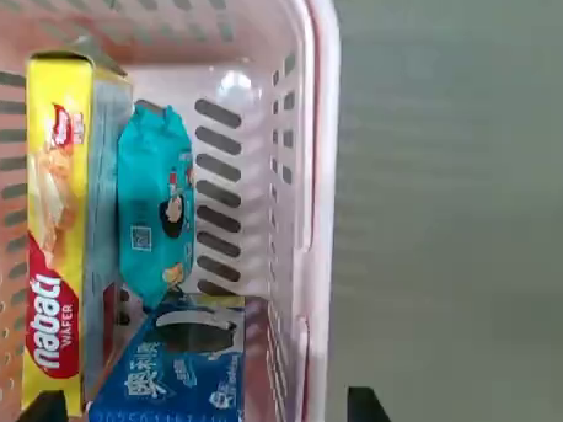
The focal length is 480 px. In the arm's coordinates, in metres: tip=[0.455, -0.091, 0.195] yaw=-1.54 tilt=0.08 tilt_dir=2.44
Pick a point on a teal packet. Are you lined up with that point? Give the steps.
Teal packet: pixel (156, 217)
Spot straight below the gripper: (240, 255)
Gap right in the picture ~ -0.048 m
Gap up in the picture ~ 0.035 m
Picture right, in the arm's axes = (cos(yaw), sin(yaw)) = (cos(-1.54), sin(-1.54)) = (0.031, -1.000)
Picture up, in the arm's axes = (-sin(yaw), cos(yaw)) = (1.000, 0.031)
Move = gap right * picture right + gap up * picture up = -0.048 * (0.031, -1.000) + 0.035 * (1.000, 0.031) = (0.034, 0.049) m
Target = tip + move = (0.455, -0.091) + (0.034, 0.049) = (0.489, -0.042) m
Length of the move = sqrt(0.034**2 + 0.049**2) = 0.060 m
Lined up (within 0.02 m)? 0.060 >= 0.02, so no
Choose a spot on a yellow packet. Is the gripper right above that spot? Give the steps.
Yellow packet: pixel (58, 260)
Spot straight below the gripper: (240, 255)
Gap right in the picture ~ -0.090 m
Gap up in the picture ~ 0.021 m
Picture right, in the arm's axes = (cos(yaw), sin(yaw)) = (cos(-1.54), sin(-1.54)) = (0.031, -1.000)
Picture up, in the arm's axes = (-sin(yaw), cos(yaw)) = (1.000, 0.031)
Move = gap right * picture right + gap up * picture up = -0.090 * (0.031, -1.000) + 0.021 * (1.000, 0.031) = (0.018, 0.091) m
Target = tip + move = (0.455, -0.091) + (0.018, 0.091) = (0.473, 0.000) m
Length of the move = sqrt(0.018**2 + 0.091**2) = 0.093 m
Lined up (within 0.02 m)? 0.093 >= 0.02, so no
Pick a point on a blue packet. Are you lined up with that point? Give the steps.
Blue packet: pixel (169, 420)
Spot straight below the gripper: (240, 255)
Gap right in the picture ~ -0.019 m
Gap up in the picture ~ -0.020 m
Picture right, in the arm's axes = (cos(yaw), sin(yaw)) = (cos(-1.54), sin(-1.54)) = (0.031, -1.000)
Picture up, in the arm's axes = (-sin(yaw), cos(yaw)) = (1.000, 0.031)
Move = gap right * picture right + gap up * picture up = -0.019 * (0.031, -1.000) + (-0.020) * (1.000, 0.031) = (-0.021, 0.018) m
Target = tip + move = (0.455, -0.091) + (-0.021, 0.018) = (0.434, -0.073) m
Length of the move = sqrt((-0.021)**2 + 0.018**2) = 0.028 m
Lined up (within 0.02 m)? 0.028 >= 0.02, so no
